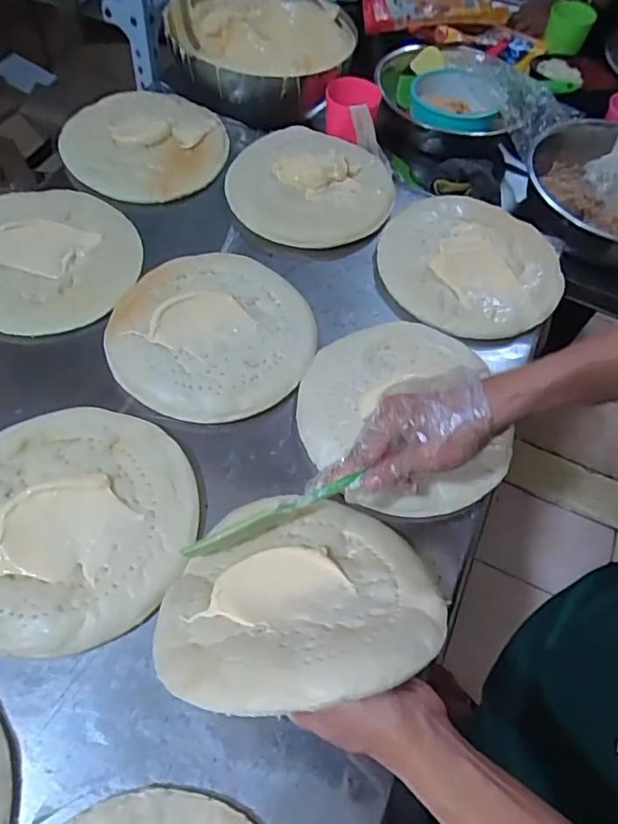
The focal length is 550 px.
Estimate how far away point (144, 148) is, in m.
0.68
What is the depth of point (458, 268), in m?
0.61
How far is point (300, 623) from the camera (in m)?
0.37
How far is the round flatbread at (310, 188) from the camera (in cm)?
66.7
